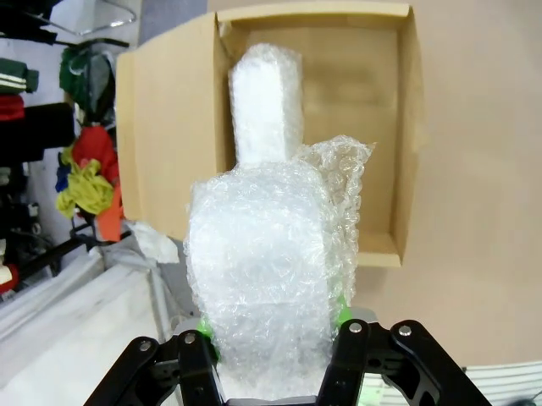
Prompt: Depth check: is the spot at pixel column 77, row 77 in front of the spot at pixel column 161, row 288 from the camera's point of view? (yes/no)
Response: Yes

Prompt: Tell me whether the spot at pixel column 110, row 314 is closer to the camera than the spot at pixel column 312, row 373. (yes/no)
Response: No

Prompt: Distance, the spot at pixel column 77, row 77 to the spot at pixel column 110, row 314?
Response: 115.4 cm

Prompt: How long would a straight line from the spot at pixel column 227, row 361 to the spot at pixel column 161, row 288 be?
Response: 165.9 cm

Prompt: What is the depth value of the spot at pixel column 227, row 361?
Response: 11.1 cm

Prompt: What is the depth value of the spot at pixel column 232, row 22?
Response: 25.8 cm

